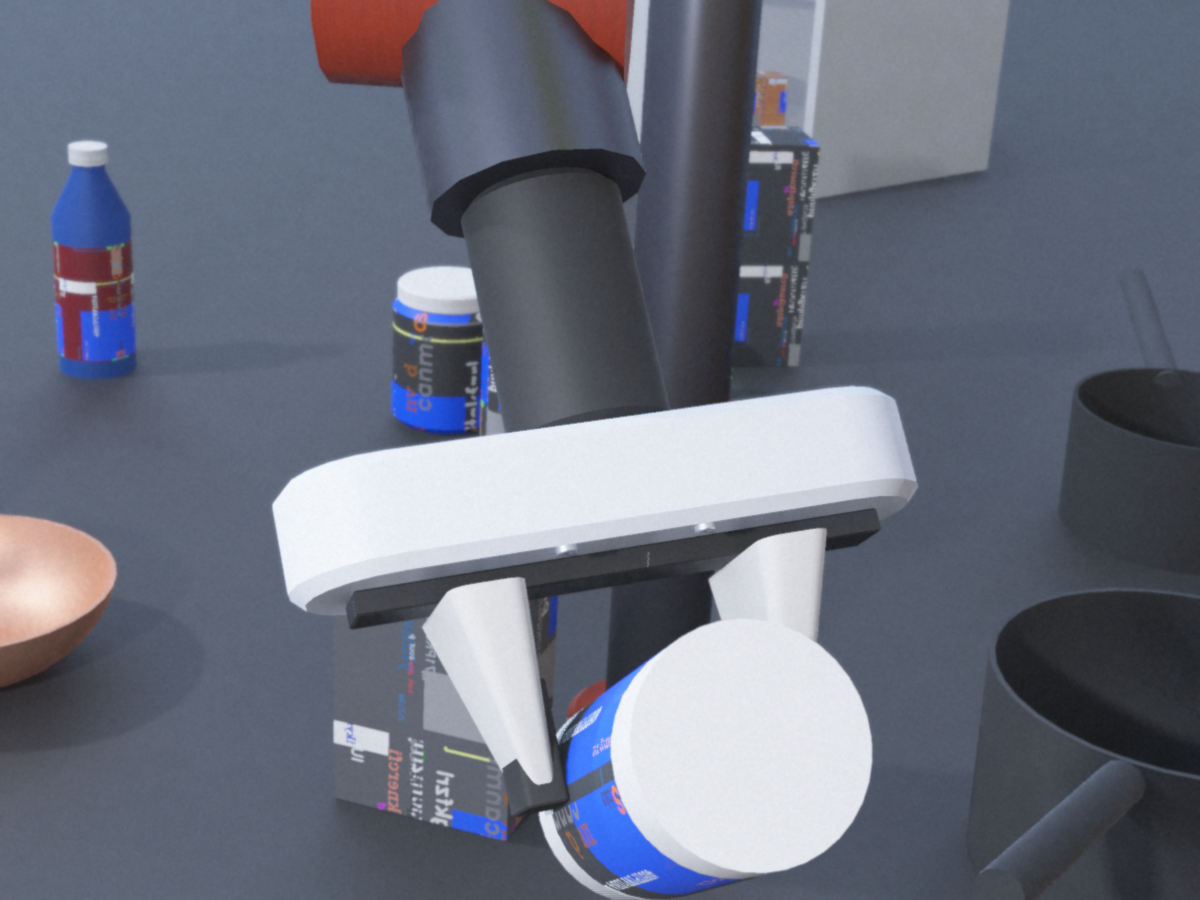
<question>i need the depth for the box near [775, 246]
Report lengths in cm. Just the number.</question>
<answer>165.9</answer>
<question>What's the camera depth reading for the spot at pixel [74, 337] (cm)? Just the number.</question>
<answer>157.2</answer>
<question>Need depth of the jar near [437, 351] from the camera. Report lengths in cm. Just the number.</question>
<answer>148.2</answer>
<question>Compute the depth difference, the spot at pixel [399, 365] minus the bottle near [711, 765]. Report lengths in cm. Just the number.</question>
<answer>112.4</answer>
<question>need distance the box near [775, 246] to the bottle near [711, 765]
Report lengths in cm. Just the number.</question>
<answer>130.6</answer>
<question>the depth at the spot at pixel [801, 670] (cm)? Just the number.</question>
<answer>39.2</answer>
